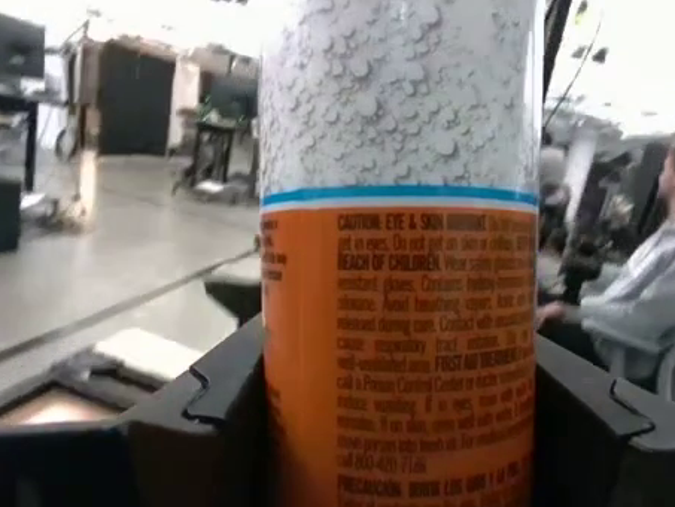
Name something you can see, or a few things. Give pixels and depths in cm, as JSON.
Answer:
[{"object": "canister", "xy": [400, 208], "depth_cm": 6.3}]

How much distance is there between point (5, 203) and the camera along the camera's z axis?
3.027 m

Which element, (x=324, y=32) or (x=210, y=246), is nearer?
(x=324, y=32)

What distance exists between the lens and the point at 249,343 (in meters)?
0.088

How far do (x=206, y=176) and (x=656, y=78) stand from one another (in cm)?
466.7

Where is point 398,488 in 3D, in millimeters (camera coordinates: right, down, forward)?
(8, 31, 64)

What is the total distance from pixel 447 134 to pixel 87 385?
0.664m

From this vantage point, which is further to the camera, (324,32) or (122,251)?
(122,251)

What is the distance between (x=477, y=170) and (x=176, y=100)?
19.660 ft

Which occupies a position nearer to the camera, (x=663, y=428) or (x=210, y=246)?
(x=663, y=428)

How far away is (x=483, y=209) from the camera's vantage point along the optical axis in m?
0.065

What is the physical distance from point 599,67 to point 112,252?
4.232m

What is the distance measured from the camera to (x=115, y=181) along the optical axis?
18.131 feet

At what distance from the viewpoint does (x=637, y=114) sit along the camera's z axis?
4.102 meters

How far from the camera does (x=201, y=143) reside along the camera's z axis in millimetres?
5623

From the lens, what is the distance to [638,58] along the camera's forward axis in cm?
397.4

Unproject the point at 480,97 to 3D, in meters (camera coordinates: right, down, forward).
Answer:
(0.020, -0.021, 0.065)

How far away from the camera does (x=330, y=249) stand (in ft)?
0.217
